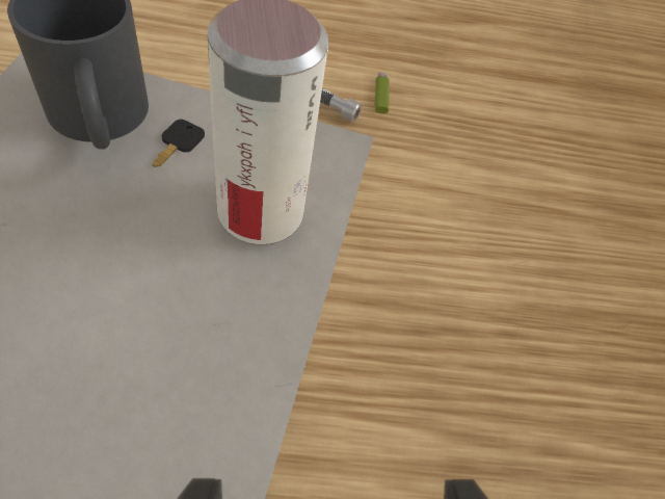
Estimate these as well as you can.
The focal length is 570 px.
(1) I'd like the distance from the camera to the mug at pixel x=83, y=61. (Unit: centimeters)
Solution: 31.5
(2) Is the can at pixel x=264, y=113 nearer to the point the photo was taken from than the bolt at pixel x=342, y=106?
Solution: Yes
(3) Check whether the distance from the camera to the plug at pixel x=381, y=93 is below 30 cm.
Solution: No
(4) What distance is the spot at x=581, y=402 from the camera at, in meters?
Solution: 0.315
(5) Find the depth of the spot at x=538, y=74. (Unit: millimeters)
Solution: 477
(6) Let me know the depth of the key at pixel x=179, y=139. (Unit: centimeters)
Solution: 37.7
